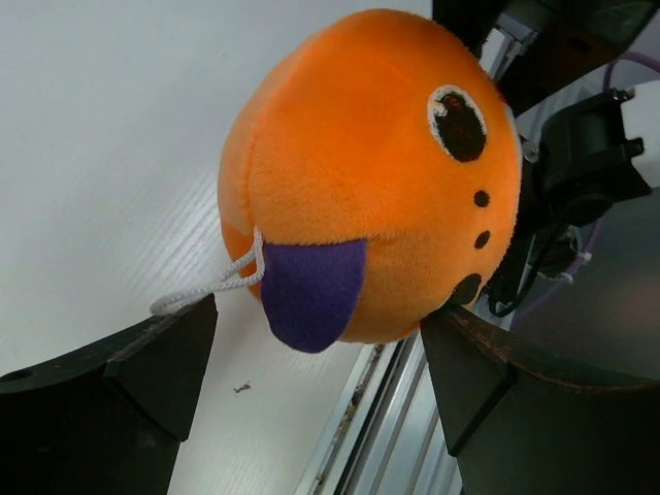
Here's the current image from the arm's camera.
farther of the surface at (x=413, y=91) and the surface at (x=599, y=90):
The surface at (x=599, y=90)
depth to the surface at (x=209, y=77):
35cm
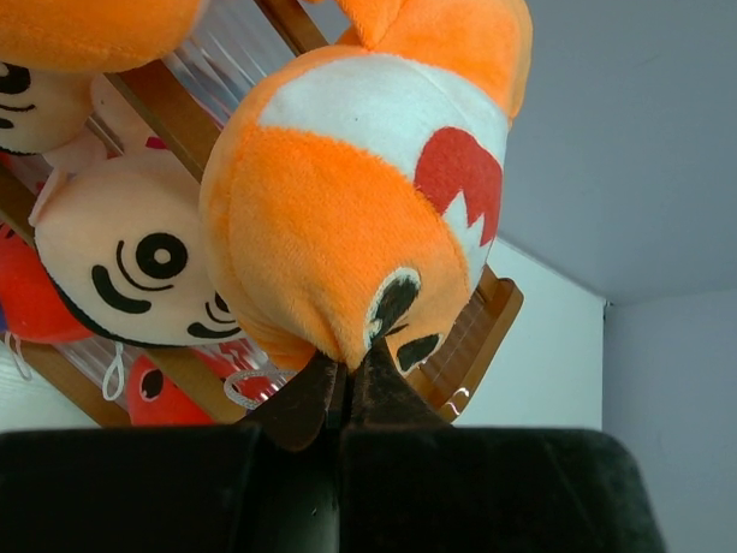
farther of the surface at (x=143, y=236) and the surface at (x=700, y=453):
The surface at (x=700, y=453)
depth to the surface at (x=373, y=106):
12cm
